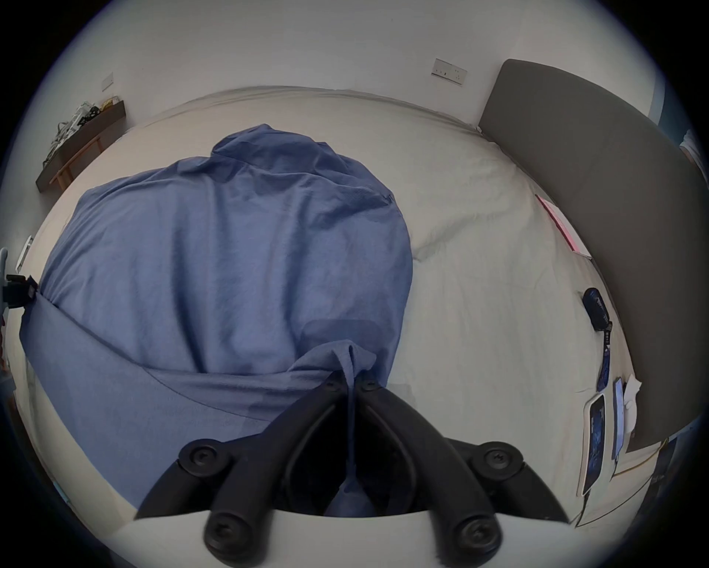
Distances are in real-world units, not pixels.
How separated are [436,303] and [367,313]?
6.5cm

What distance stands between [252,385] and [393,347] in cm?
9.3

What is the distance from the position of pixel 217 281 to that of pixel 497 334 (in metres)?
0.24

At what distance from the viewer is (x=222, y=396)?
0.333 feet

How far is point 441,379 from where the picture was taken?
0.436 ft

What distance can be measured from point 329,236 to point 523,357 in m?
0.22

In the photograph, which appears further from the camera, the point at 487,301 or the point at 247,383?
the point at 487,301

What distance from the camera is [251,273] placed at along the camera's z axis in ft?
0.49

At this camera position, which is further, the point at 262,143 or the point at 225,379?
the point at 262,143

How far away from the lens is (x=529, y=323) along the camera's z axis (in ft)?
0.56

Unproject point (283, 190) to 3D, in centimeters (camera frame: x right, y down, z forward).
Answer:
(-7.3, -9.6, 19.4)

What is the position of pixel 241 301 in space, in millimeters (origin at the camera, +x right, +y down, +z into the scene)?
(-82, 12, 137)

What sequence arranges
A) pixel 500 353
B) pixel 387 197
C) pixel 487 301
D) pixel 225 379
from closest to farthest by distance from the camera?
1. pixel 225 379
2. pixel 500 353
3. pixel 487 301
4. pixel 387 197

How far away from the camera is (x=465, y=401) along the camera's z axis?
12.5 cm

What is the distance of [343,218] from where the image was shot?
0.610 ft

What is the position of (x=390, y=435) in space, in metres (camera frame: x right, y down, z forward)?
(0.012, 0.052, 0.059)

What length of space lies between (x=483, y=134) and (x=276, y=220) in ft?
3.86

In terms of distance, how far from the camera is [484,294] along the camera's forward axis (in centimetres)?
18.0

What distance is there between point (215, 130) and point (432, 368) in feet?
1.92

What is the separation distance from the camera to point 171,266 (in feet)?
0.45

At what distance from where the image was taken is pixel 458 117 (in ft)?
2.65

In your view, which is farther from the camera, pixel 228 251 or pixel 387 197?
pixel 387 197

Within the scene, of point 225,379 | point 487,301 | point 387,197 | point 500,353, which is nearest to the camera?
point 225,379
